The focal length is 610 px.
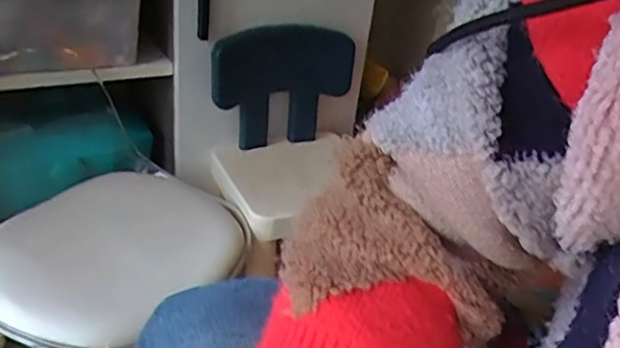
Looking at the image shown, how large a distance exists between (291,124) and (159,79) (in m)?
0.24

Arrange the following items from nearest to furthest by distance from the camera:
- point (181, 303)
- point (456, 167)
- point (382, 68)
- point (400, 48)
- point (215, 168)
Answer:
point (456, 167), point (181, 303), point (215, 168), point (382, 68), point (400, 48)

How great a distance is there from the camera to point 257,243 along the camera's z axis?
0.89m

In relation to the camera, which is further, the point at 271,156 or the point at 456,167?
the point at 271,156

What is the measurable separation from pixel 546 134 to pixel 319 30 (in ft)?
2.58

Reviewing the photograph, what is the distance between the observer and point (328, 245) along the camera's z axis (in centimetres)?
31.6

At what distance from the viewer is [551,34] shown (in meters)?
0.23

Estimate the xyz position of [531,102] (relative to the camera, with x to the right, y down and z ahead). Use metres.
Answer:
(0.095, -0.031, 0.263)

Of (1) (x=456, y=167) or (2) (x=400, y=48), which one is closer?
(1) (x=456, y=167)

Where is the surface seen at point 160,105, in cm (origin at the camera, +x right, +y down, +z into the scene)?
(-25.0, -11.5, 102.4)

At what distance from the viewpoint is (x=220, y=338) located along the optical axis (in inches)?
13.61

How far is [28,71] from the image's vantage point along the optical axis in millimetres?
846

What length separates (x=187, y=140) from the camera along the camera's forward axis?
3.686 feet

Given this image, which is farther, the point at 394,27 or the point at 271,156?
the point at 394,27

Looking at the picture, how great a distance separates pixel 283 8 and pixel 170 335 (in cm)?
70.0

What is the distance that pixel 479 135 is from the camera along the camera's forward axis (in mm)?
254

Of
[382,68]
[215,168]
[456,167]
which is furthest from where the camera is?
[382,68]

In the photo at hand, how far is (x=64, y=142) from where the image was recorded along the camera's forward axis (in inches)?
37.78

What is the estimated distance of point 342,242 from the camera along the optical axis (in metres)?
0.31

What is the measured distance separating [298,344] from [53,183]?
0.81 meters

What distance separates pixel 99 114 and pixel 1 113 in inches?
5.76

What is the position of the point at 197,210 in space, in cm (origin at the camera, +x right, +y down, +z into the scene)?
(-16.2, 5.2, 87.9)

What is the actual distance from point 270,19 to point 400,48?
0.43 m
